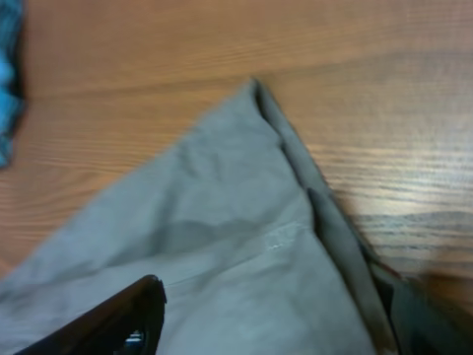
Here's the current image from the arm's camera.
How far does the hand need to go straight ahead to be even with the grey cloth at <220, 220>? Roughly is fine.
5 inches.
Where does the grey cloth at <220, 220> sit laterally compared with the fingertips? Roughly is fine.
2 inches left.
